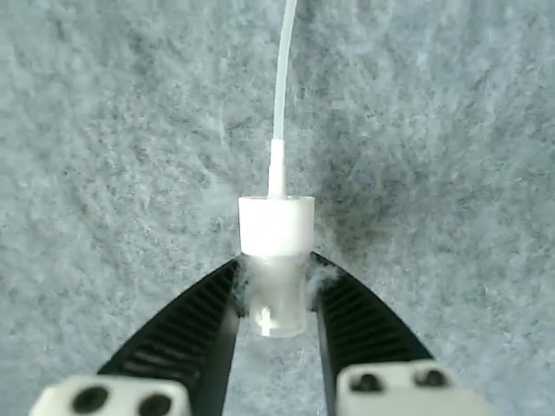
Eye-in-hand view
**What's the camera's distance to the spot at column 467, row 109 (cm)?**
12.7

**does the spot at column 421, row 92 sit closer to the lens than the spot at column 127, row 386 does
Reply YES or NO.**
NO.

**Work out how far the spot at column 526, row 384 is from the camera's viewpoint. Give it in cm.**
17.0

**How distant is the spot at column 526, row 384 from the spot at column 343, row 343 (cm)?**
13.0

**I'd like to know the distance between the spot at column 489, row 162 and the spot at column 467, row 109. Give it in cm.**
2.0

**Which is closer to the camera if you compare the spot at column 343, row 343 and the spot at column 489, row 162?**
spot at column 343, row 343

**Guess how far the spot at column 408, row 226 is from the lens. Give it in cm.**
14.6

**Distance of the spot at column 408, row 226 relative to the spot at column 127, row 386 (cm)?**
10.9

